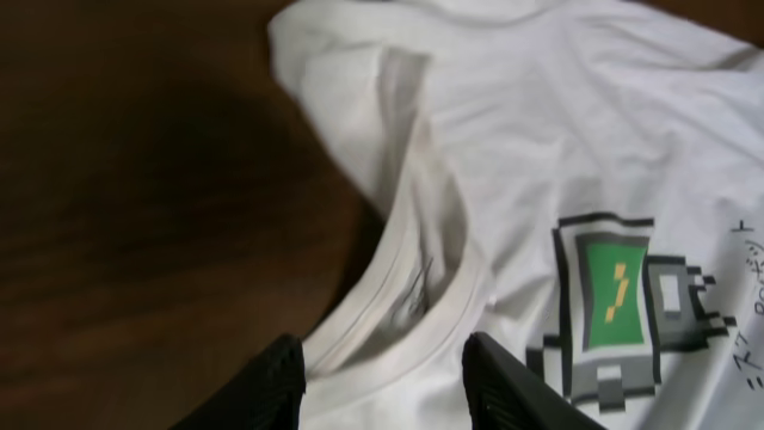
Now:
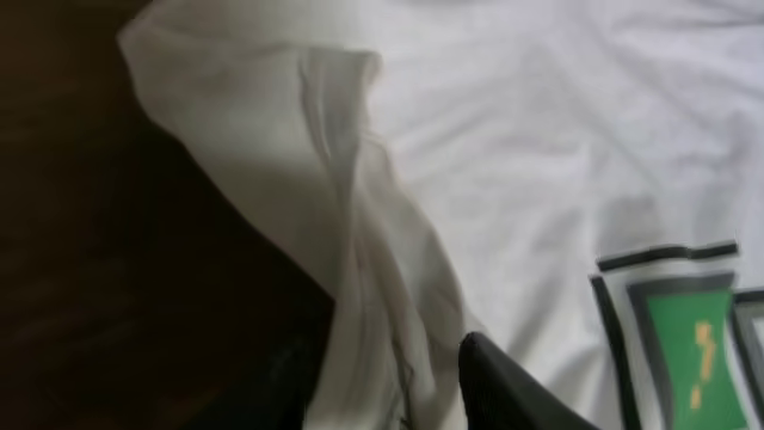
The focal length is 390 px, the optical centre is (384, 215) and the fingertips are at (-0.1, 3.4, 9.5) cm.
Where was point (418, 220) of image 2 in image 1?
[443, 170]
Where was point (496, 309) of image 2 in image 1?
[486, 238]
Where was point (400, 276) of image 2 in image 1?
[429, 205]
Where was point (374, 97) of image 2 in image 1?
[427, 84]
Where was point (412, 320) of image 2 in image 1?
[434, 232]
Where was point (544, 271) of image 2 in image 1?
[521, 219]
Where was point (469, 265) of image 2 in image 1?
[472, 207]
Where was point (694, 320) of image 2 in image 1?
[615, 262]
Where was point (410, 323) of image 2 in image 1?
[432, 233]
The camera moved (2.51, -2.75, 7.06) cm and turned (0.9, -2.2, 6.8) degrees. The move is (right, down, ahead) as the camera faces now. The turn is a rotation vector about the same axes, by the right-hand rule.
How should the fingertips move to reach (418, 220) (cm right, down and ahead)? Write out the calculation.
Match in image 1: (443, 170)
Lens distortion: small
With the camera's turn undone = (443, 170) rotated by (-0.9, 2.2, -6.8) degrees = (453, 168)
Disparity in y = 168 - 220 = -52 px
Pixels from centre = 168 - 215 = -47 px
Depth = (focal length * move down - pixels from centre * move ahead) / disparity = (390 * (-2.75) - (-47) * 7.06) / (-52) = (-1072.5 - (-331.82)) / (-52) = -740.68 / (-52) = 14.2 cm
Right of the camera = (x - centre x) * depth / focal length = (418 - 384) * 14.2 / 390 = 1.2 cm
Down from the camera = (y - centre y) * depth / focal length = (220 - 215) * 14.2 / 390 = 0.2 cm
From the fingertips = (right, down, depth) - fingertips = (1.2, 0.2, 14.2) - (-0.1, 3.4, 9.5) = (1.3, -3.2, 4.7) cm
Between the fingers? no
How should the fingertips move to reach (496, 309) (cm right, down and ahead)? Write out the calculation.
Match in image 1: (486, 238)
Lens distortion: small
With the camera's turn undone = (486, 238) rotated by (-0.9, 2.2, -6.8) degrees = (505, 231)
Disparity in y = 231 - 309 = -78 px
Pixels from centre = 231 - 215 = 16 px
Depth = (focal length * move down - pixels from centre * move ahead) / disparity = (390 * (-2.75) - 16 * 7.06) / (-78) = (-1072.5 - 112.96) / (-78) = -1185.46 / (-78) = 15.2 cm
Right of the camera = (x - centre x) * depth / focal length = (496 - 384) * 15.2 / 390 = 4.4 cm
Down from the camera = (y - centre y) * depth / focal length = (309 - 215) * 15.2 / 390 = 3.7 cm
From the fingertips = (right, down, depth) - fingertips = (4.4, 3.7, 15.2) - (-0.1, 3.4, 9.5) = (4.5, 0.3, 5.7) cm
Between the fingers? no
